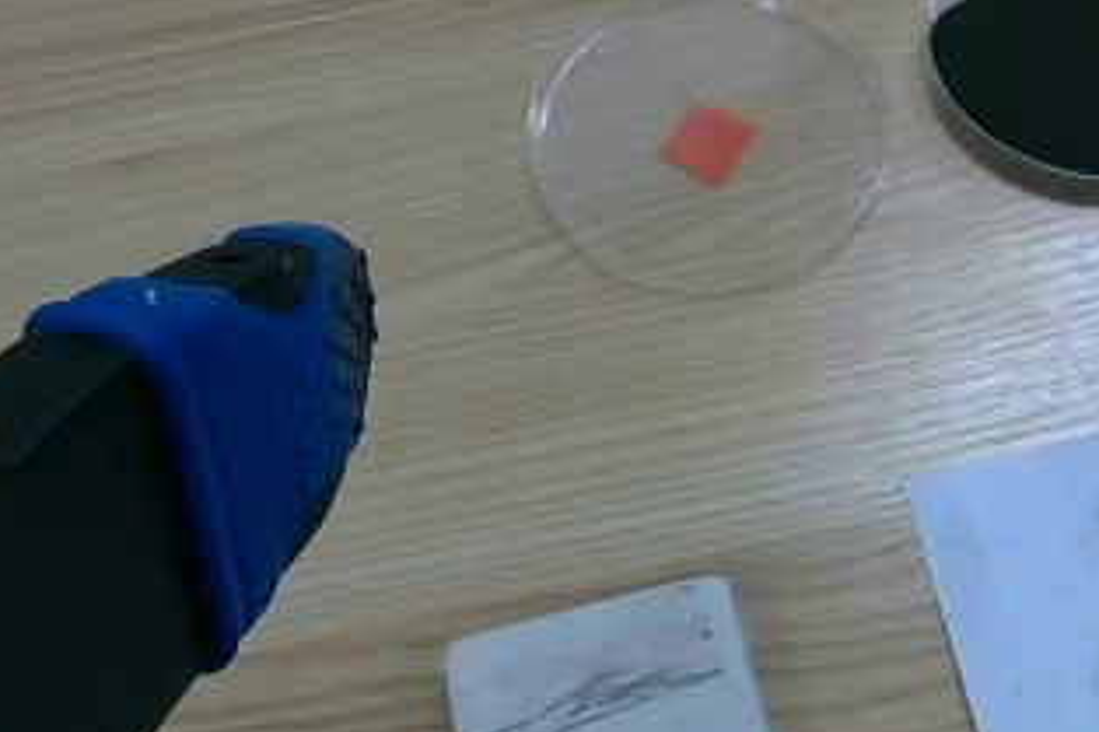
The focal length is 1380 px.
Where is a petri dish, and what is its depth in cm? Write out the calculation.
Pixel: (712, 134)
Endpoints: (541, 195), (883, 103)
Size in pixels = √((883 − 541)² + (195 − 103)²) = 354 px
True size ≈ 9.1 cm
Depth = focal length × true size ÷ size in pixels = 1380 × 9.1 ÷ 354 = 35.5 cm
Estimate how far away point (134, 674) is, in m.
0.09
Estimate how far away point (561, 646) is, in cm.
28.2
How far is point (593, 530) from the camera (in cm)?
30.7
